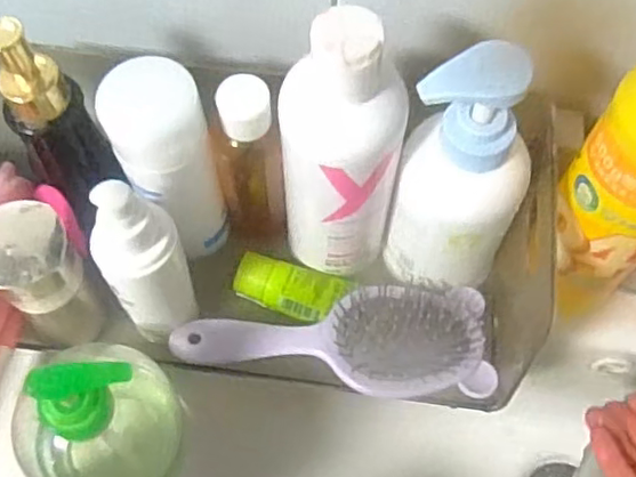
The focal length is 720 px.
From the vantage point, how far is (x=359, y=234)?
418 mm

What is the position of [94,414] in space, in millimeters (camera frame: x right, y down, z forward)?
(-100, 79, 316)

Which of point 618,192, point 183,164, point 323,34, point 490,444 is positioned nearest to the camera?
point 323,34

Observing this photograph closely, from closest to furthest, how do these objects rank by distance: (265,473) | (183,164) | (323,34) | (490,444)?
(323,34), (183,164), (265,473), (490,444)

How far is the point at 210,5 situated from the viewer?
41.1 cm

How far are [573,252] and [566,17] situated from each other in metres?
0.121

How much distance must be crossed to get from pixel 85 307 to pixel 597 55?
1.034 ft

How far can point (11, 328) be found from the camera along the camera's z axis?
1.374 ft

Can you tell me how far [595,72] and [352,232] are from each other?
0.154m

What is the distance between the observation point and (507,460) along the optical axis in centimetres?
55.3

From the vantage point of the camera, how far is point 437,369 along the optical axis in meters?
0.404

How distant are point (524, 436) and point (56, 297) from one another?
370mm

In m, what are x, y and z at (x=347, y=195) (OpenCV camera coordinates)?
(0.015, -0.021, 0.359)

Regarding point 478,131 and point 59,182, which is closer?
point 478,131

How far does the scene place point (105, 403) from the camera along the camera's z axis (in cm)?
32.0

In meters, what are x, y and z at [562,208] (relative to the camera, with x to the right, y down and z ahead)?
(0.128, -0.016, 0.380)

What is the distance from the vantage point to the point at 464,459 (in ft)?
1.803

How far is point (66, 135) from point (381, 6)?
0.595 feet

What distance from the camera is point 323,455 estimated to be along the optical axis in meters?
0.518

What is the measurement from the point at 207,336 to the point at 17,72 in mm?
178

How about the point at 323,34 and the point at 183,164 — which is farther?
the point at 183,164

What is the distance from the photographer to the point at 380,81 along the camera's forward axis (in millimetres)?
320

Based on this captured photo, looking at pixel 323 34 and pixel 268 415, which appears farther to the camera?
pixel 268 415
